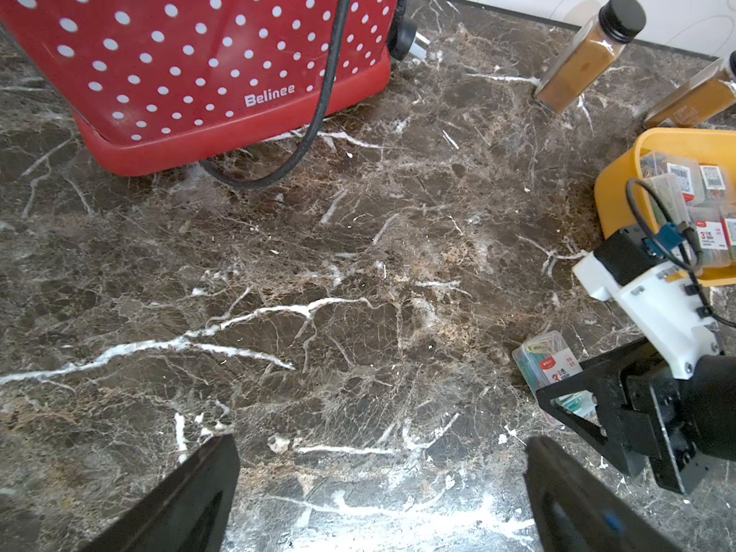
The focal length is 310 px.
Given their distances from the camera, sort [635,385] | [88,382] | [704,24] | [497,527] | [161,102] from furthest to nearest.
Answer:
[704,24] → [497,527] → [88,382] → [161,102] → [635,385]

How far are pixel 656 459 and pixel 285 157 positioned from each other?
13.86 inches

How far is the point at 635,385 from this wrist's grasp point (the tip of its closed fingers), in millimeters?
181

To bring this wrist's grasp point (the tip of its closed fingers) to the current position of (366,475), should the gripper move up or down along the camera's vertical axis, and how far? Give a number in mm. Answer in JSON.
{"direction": "down", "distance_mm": 106}

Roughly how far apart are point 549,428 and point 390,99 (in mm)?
360

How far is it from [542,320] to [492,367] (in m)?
0.077

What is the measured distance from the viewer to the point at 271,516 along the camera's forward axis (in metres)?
0.241

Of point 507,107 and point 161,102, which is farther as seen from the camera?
point 507,107

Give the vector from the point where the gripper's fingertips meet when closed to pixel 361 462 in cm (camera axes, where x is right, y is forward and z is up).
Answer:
(-0.9, 16.5, -9.7)

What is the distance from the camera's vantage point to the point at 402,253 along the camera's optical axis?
1.006 feet

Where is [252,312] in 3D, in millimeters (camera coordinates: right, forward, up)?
(-98, 269, -29)

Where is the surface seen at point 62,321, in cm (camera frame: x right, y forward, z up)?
(-23.2, 24.4, -3.2)

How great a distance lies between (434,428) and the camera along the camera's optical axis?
0.908 feet

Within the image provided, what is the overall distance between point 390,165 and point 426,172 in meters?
0.040

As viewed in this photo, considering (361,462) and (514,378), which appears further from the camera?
(514,378)

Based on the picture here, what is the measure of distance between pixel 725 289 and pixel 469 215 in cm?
36.2

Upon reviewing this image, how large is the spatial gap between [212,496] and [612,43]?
0.449 meters

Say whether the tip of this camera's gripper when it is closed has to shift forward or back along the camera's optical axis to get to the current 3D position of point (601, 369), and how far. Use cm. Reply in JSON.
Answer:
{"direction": "forward", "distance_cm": 10.8}

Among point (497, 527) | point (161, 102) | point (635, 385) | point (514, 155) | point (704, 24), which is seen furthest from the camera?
point (704, 24)

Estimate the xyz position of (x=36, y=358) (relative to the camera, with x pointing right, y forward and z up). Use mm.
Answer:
(-243, 236, -56)

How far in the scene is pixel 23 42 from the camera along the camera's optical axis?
0.162 metres

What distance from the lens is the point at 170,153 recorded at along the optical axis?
257 millimetres

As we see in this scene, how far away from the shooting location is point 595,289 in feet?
0.704

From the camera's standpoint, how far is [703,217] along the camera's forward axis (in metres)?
0.358

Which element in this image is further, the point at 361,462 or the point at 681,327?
the point at 361,462

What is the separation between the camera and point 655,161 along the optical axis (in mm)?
329

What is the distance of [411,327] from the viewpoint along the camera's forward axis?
0.959 ft
